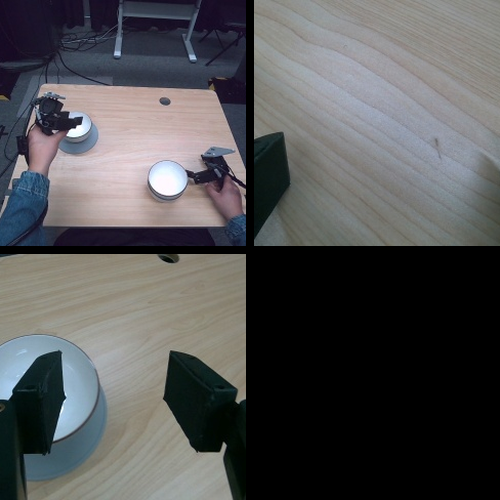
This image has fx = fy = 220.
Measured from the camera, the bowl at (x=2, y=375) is 20.1 centimetres away.
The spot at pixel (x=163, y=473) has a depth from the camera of 26.4 centimetres.
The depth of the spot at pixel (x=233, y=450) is 7.8 centimetres.
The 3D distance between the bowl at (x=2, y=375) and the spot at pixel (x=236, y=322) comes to 40.2 centimetres.
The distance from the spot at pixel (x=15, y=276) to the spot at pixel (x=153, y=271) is 25.3 centimetres.
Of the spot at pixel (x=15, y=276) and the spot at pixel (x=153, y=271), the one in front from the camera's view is the spot at pixel (x=15, y=276).
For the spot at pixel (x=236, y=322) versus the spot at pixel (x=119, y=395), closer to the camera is the spot at pixel (x=119, y=395).
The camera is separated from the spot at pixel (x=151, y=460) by 26.7 centimetres.
